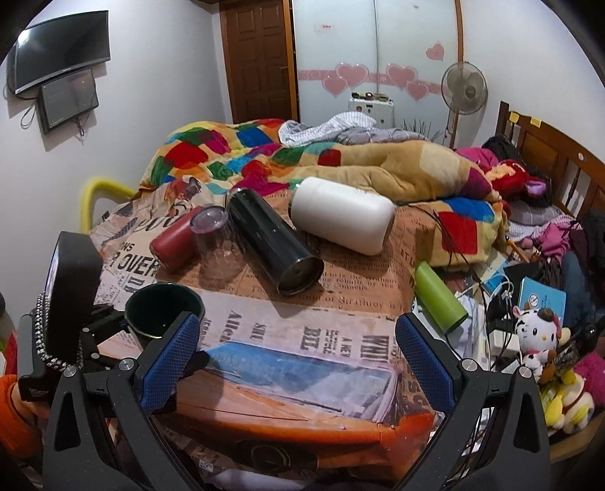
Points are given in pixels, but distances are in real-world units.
Checking: how far is the spot at [332, 311] from the spot at [454, 196]? Answer in a sentence.

It comes to 55.8 centimeters.

Is the spot at [294, 348] further back in the scene than the spot at [459, 331]?

No

Looking at this photo, what's the depth of the spot at [297, 445]? Answer in a sentence.

It's about 17.1 centimeters away.

Give me the range from the camera to the spot at [341, 228]. Tell me briefly.

29.6 centimeters.

